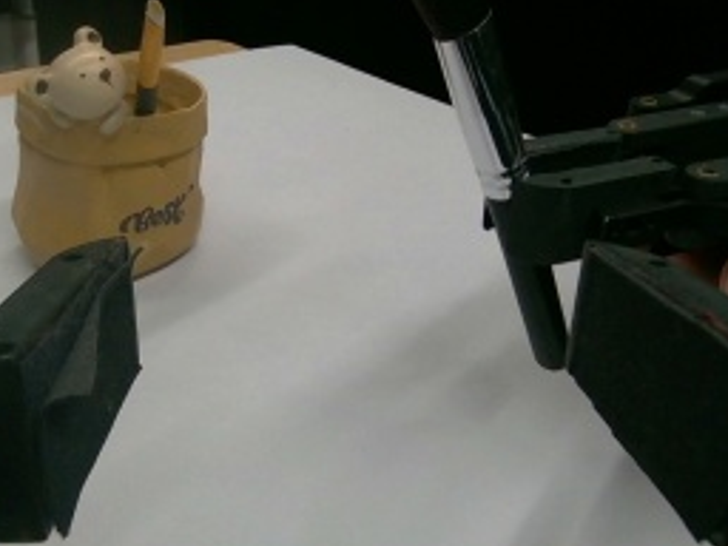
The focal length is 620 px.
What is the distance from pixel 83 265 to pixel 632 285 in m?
0.08

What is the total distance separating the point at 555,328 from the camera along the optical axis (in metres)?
0.19

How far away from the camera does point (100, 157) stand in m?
0.22

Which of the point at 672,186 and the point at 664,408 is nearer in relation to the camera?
the point at 664,408

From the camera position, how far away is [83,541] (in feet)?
0.56

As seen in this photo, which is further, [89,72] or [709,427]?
[89,72]

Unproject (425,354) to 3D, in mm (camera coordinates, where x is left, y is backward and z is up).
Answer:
(-25, -269, -34)

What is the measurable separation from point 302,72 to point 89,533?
0.45 meters

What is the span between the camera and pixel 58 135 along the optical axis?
8.54 inches

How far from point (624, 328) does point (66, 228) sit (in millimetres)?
215

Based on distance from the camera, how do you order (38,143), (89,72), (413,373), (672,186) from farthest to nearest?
1. (413,373)
2. (38,143)
3. (89,72)
4. (672,186)

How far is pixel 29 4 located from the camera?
4.908ft

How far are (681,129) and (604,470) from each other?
0.403 feet

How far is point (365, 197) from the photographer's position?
37.2cm

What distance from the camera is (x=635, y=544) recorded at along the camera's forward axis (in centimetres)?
21.5

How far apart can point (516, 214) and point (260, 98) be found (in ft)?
1.17

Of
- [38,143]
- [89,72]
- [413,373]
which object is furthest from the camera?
[413,373]

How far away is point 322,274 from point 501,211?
14.9cm

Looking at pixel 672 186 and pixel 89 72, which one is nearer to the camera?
pixel 672 186

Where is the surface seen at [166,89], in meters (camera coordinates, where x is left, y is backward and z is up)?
(0.092, -0.276, 0.085)

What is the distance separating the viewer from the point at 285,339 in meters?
0.26

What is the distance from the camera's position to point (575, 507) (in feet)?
0.72

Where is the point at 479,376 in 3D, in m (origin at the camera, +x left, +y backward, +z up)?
(-0.047, -0.264, -0.043)
